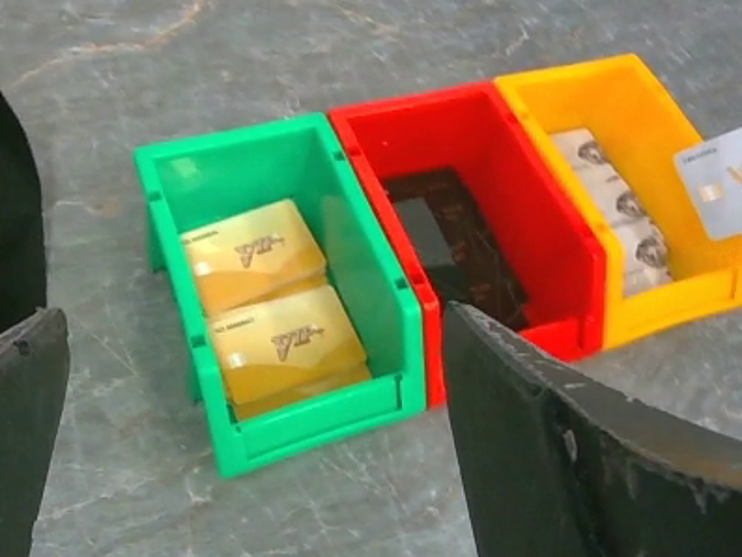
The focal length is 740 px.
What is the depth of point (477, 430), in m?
0.125
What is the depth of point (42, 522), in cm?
38.0
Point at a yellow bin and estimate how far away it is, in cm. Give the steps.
Location: (615, 99)
Opposite edges: (589, 62), (693, 318)
Apparent size = √((693 - 589)² + (318 - 62)²) = 276 px
Actual size ≈ 18.2 cm
Depth = focal length × actual size / apparent size = 740 × 18.2 / 276 = 48.8 cm
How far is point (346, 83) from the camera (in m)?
0.573
